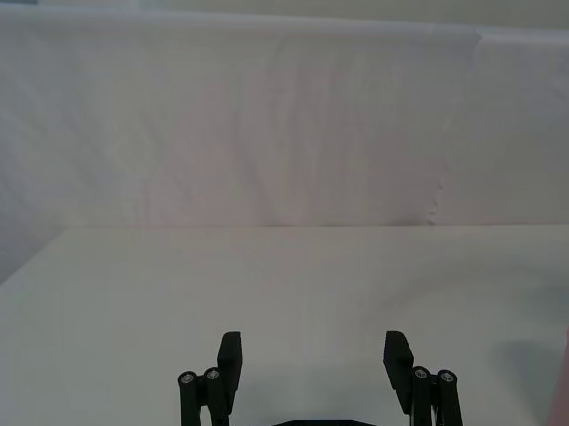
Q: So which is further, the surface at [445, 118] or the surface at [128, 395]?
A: the surface at [445, 118]
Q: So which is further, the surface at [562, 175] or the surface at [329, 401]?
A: the surface at [562, 175]
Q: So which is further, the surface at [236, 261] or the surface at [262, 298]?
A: the surface at [236, 261]
